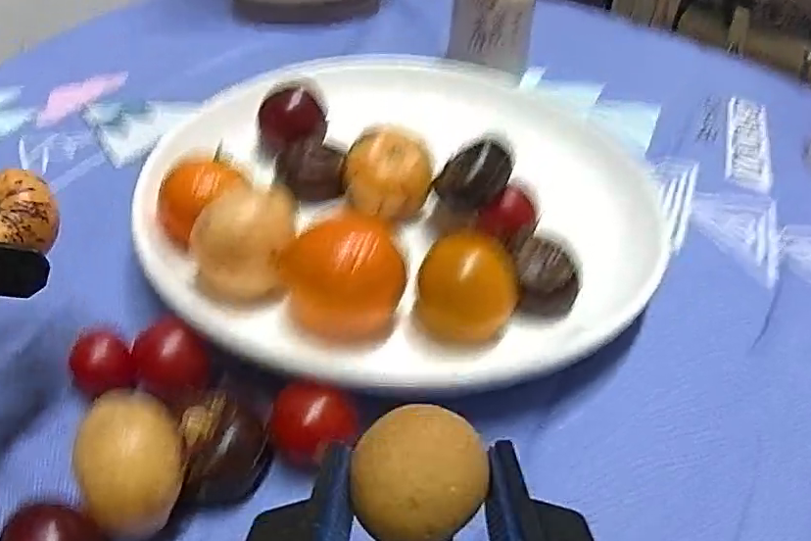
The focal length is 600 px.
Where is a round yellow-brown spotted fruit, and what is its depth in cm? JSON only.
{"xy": [417, 469], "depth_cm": 10.6}
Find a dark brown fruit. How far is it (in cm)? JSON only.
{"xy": [548, 270], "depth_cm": 24.2}
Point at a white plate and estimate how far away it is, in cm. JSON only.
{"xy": [597, 199], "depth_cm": 30.8}
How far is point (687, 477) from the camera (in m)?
0.207
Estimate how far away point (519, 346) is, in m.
0.238
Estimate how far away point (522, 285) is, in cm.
24.1
